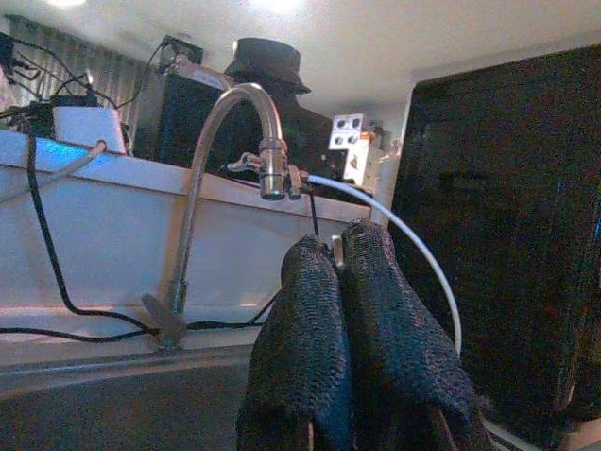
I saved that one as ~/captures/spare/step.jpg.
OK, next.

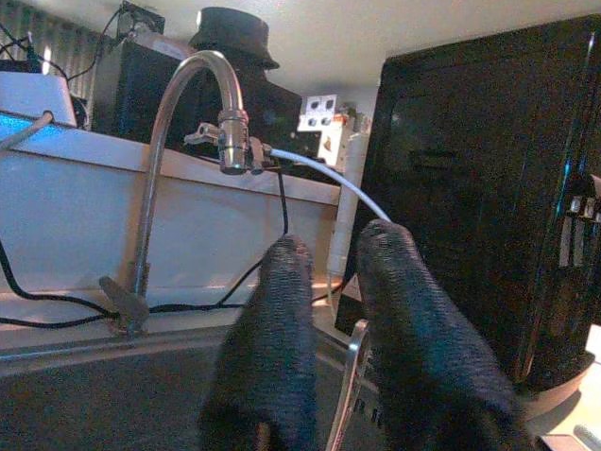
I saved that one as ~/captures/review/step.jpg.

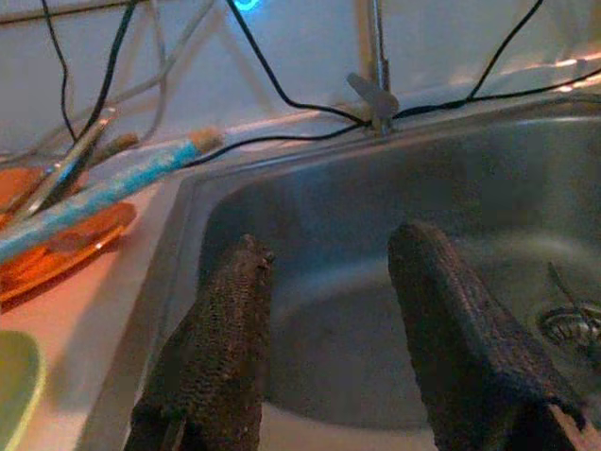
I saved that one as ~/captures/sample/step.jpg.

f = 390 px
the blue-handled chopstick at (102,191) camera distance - 131 millimeters
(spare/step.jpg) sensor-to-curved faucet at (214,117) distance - 440 millimeters
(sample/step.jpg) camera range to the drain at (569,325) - 397 millimeters
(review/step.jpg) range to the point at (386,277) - 78 millimeters
